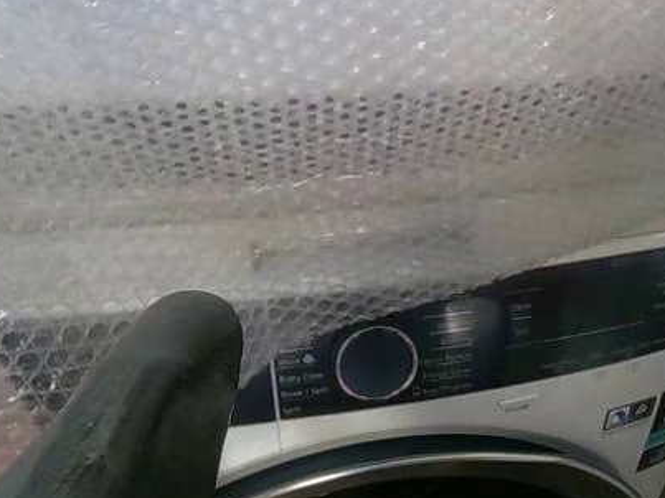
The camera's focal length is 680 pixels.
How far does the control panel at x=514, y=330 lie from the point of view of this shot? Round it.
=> roughly 40 cm
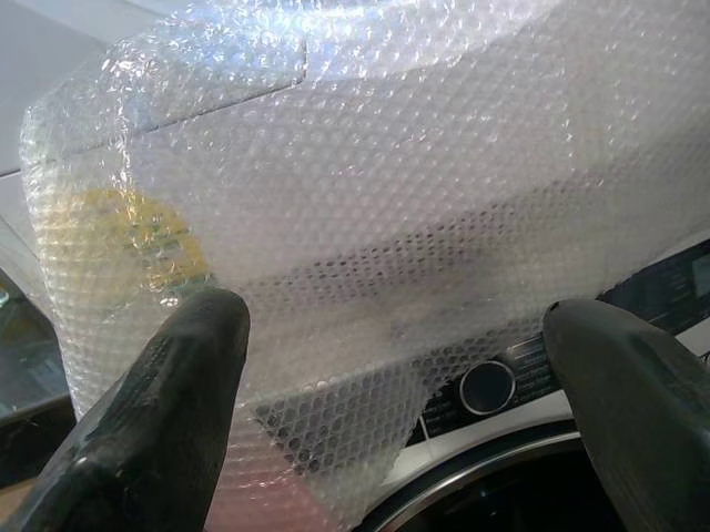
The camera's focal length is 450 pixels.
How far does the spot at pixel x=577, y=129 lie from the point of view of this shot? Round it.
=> roughly 25 cm
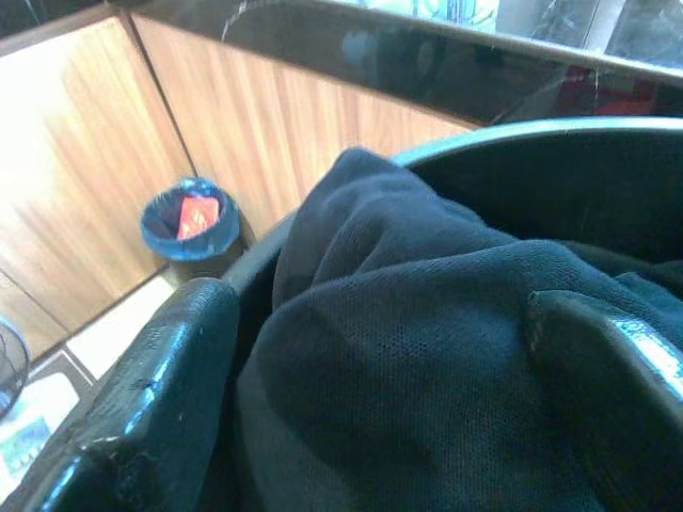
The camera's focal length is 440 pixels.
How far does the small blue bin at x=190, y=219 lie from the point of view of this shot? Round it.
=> roughly 104 cm
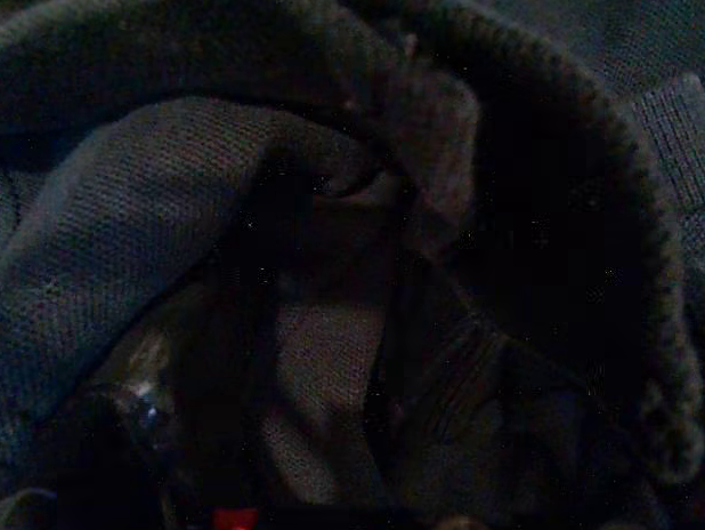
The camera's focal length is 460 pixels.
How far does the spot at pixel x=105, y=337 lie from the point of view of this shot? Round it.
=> roughly 6 cm
